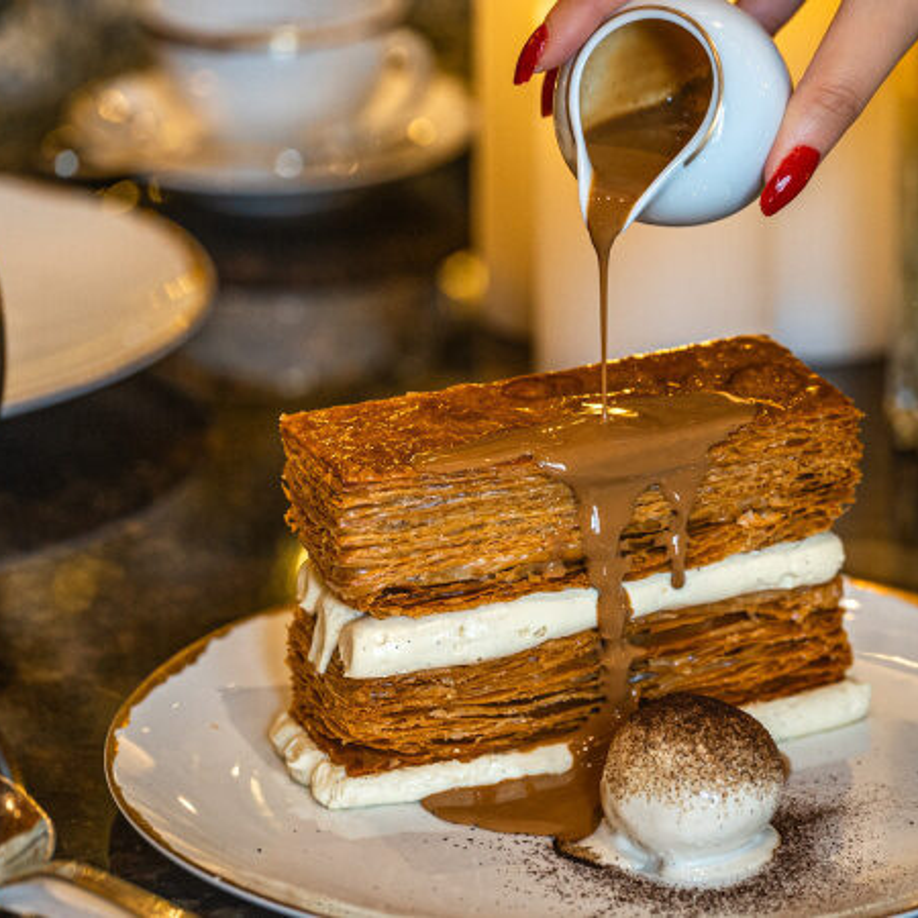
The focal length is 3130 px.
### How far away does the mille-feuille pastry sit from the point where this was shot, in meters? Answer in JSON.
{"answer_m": 0.695}

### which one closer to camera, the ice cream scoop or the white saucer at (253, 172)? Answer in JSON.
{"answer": "ice cream scoop"}

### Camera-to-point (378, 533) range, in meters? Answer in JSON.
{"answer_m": 0.675}

